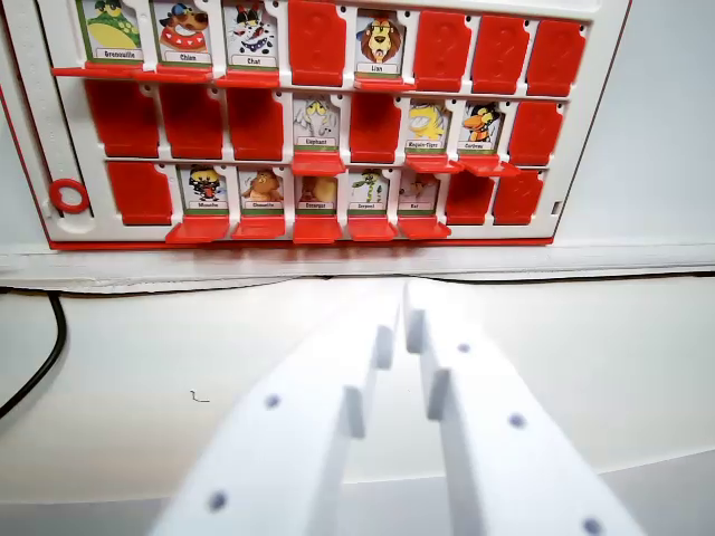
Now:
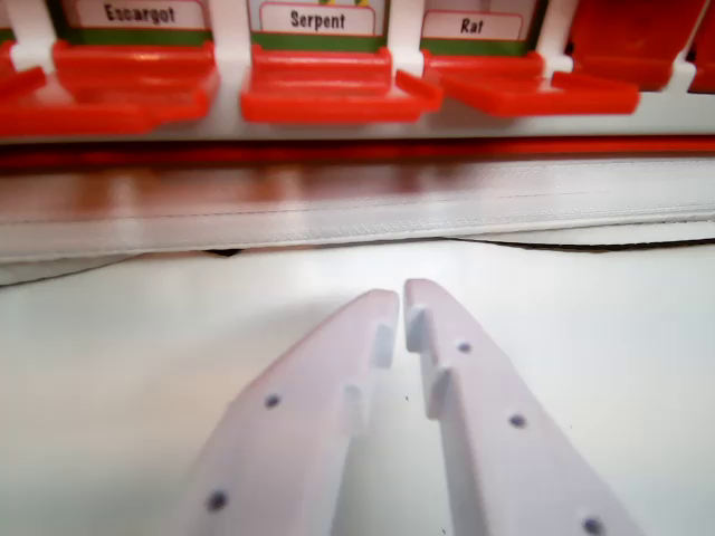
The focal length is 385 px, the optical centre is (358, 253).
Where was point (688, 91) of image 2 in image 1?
[493, 224]
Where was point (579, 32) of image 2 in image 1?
[448, 208]
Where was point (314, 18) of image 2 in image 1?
[365, 205]
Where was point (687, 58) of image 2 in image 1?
[491, 214]
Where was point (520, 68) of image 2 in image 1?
[429, 219]
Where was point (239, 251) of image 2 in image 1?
[333, 276]
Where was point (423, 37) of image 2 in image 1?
[398, 210]
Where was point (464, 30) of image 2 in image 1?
[412, 207]
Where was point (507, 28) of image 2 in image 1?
[426, 206]
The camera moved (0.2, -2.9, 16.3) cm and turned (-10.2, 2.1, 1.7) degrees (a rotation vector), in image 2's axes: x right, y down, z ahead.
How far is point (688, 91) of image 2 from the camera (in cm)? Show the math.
Same point in image 1: (493, 224)
Lens distortion: small
Corrected for the turn = (493, 224) rotated by (10.2, -2.1, -1.7) degrees = (479, 150)
Shift in x = 479 - 688 = -209 px
Pixels from centre = 479 - 358 = 121 px
Depth = (focal length * move right - pixels from centre * move ahead) / shift = (385 * 0.2 - 121 * 16.3) / (-209) = (77 - 1972.3) / (-209) = -1895.3 / (-209) = 9.1 cm
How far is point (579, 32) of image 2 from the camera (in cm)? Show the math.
Same point in image 1: (448, 208)
Lens distortion: small
Corrected for the turn = (448, 208) rotated by (10.2, -2.1, -1.7) degrees = (434, 134)
Shift in x = 434 - 579 = -145 px
Pixels from centre = 434 - 358 = 76 px
Depth = (focal length * move right - pixels from centre * move ahead) / shift = (385 * 0.2 - 76 * 16.3) / (-145) = (77 - 1238.8) / (-145) = -1161.8 / (-145) = 8.0 cm
